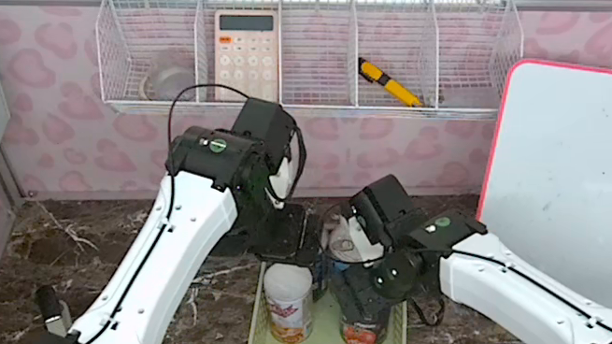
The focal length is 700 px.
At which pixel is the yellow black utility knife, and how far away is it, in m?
(370, 73), 1.003 m
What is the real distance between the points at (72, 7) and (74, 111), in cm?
18.9
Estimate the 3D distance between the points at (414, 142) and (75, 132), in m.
0.581
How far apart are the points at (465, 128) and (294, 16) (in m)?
0.370
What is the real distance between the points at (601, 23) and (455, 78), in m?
0.229
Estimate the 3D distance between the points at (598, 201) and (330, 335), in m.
0.418
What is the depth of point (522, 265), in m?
0.648
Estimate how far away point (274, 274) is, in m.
0.969
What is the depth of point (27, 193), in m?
1.272
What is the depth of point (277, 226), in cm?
78.8
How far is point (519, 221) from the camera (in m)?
0.947
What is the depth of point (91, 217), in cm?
121.1
